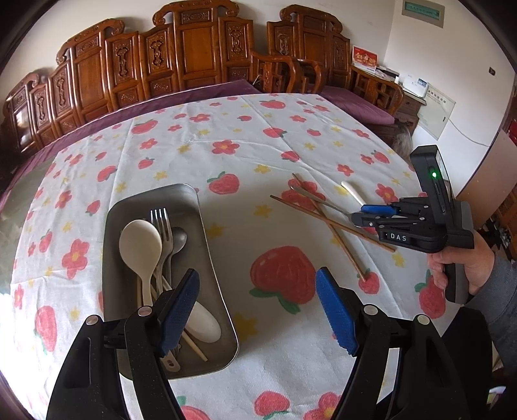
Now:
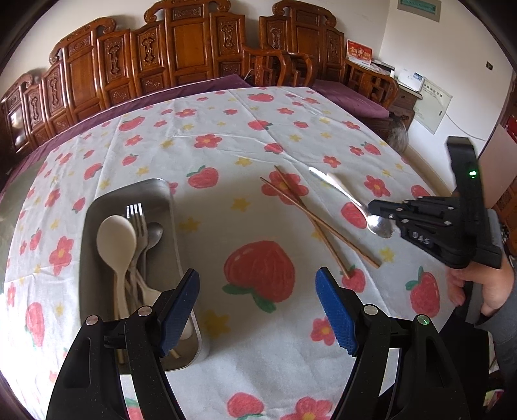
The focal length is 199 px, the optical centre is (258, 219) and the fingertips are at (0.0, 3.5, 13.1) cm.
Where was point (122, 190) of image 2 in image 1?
[145, 194]
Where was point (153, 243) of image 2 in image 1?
[178, 248]
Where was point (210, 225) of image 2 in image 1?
[234, 230]
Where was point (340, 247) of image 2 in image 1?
[356, 252]
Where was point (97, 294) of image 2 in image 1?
[120, 299]
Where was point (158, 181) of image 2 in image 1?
[183, 186]
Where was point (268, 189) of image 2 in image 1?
[287, 196]
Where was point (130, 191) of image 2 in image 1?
[153, 195]
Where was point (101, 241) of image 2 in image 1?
[124, 245]
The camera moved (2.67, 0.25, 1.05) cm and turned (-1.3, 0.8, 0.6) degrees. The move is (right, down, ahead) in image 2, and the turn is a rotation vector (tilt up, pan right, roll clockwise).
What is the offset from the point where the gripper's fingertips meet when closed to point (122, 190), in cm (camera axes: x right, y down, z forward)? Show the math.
Same point in image 1: (145, 194)
Lens distortion: too large to triangulate
Depth by eye ≈ 20.8 cm
Right of the camera ≈ -17.1 cm
Down from the camera ≈ -3.7 cm
Offset = (right, down, depth) - fingertips = (-17.1, -3.7, 20.8) - (0.0, 3.5, 13.1) = (-17.1, -7.2, 7.7) cm
Between the fingers? no
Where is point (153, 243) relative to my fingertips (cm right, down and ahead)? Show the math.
Same point in image 1: (178, 248)
Lens distortion: too large to triangulate
Depth by eye ≈ 21.7 cm
Right of the camera ≈ -12.7 cm
Down from the camera ≈ 2.8 cm
Offset = (right, down, depth) - fingertips = (-12.7, 2.8, 21.7) - (0.0, 3.5, 13.1) = (-12.7, -0.7, 8.6) cm
Between the fingers? no
